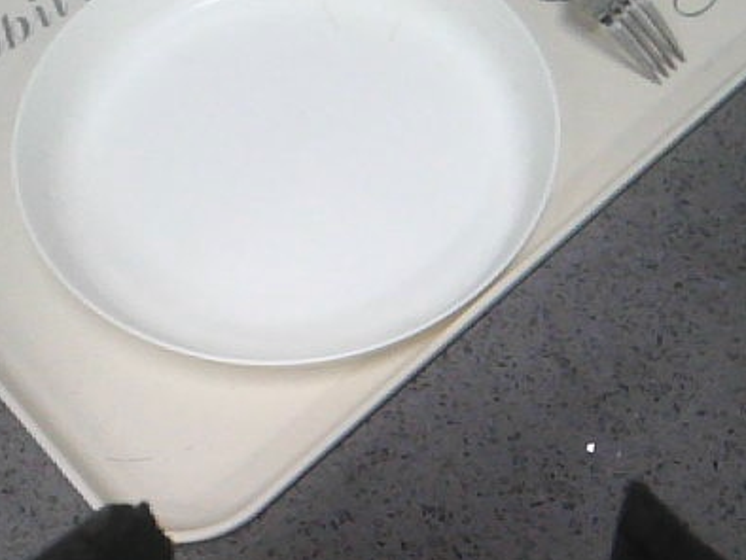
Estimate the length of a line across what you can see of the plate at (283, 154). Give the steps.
True span ~ 18.3 cm
Edges: (14, 157), (555, 157)
Span in pixels = 555 - 14 = 541 px
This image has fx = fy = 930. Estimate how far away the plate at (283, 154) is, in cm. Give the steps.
Depth = focal length * true span / span in pixels = 930 * 18.3 / 541 = 31.5 cm
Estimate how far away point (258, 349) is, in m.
0.30
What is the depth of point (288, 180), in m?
0.33
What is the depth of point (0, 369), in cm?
29.8
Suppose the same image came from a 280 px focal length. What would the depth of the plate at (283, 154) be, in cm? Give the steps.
Depth = focal length * true span / span in pixels = 280 * 18.3 / 541 = 9.5 cm
